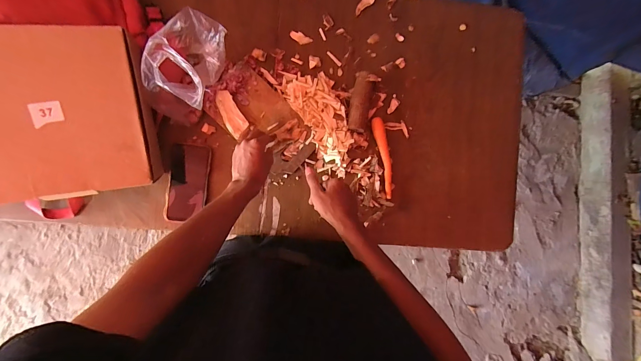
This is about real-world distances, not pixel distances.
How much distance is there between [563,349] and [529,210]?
0.777 meters

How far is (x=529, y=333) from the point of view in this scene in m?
1.572

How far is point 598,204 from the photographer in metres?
1.530

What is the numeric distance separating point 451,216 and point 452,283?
3.254 feet

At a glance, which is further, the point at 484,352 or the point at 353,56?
the point at 484,352

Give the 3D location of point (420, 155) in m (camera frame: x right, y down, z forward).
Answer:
(0.240, -0.060, 0.702)

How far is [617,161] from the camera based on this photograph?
1.568 metres

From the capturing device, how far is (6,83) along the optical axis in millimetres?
434

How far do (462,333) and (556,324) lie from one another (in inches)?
22.43

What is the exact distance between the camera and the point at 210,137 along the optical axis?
0.632 meters

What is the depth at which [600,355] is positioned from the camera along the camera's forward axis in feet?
4.978

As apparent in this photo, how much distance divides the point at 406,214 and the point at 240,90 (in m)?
0.471

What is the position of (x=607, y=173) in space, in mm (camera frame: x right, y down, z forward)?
(1461, -36, 1484)

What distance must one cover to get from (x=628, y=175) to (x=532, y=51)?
825 mm

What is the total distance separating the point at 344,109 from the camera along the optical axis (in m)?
0.646

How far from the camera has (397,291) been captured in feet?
1.308

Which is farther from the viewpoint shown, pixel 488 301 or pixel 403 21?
pixel 488 301

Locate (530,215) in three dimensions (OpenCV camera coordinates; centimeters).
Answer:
(115.0, 19.2, 159.5)

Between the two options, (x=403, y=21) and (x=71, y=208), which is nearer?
(x=71, y=208)

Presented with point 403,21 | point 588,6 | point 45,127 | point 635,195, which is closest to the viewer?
point 45,127

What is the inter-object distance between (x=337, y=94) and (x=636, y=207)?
1771 millimetres

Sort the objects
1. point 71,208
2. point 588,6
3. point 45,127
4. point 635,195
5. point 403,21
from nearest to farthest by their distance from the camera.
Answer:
point 45,127 → point 71,208 → point 403,21 → point 588,6 → point 635,195

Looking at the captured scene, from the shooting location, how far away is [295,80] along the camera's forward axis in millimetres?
644
